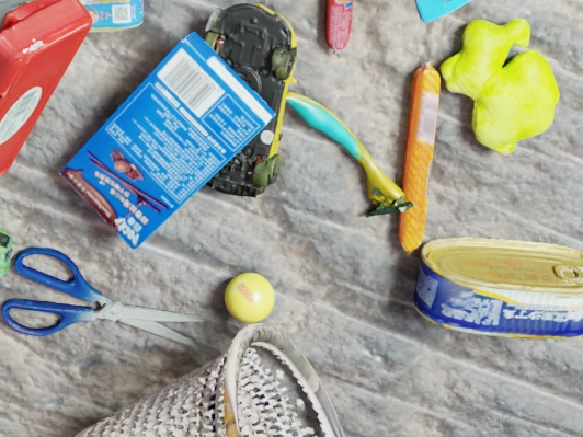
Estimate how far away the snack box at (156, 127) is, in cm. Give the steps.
Edges: (95, 211), (235, 71)
True span across the view ≈ 14.6 cm
Span in the image = √((235 - 95)² + (211 - 71)²) = 198 px
Focal length ≈ 1010 px
Distance from the camera = focal length × true span / span in the image = 1010 × 14.6 / 198 = 74.5 cm
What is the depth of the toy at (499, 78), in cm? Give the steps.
Edges: (468, 22), (535, 136)
True span across the view ≈ 9.8 cm
Span in the image = √((535 - 468)² + (136 - 22)²) = 132 px
Distance from the camera = focal length × true span / span in the image = 1010 × 9.8 / 132 = 75.0 cm
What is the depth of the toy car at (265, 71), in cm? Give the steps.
Edges: (249, 3), (255, 196)
True span across the view ≈ 14.3 cm
Span in the image = √((255 - 249)² + (196 - 3)²) = 193 px
Distance from the camera = focal length × true span / span in the image = 1010 × 14.3 / 193 = 74.8 cm
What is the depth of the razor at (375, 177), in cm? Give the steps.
Edges: (302, 95), (389, 213)
True span across the view ≈ 11.3 cm
Span in the image = √((389 - 302)² + (213 - 95)²) = 147 px
Distance from the camera = focal length × true span / span in the image = 1010 × 11.3 / 147 = 77.6 cm
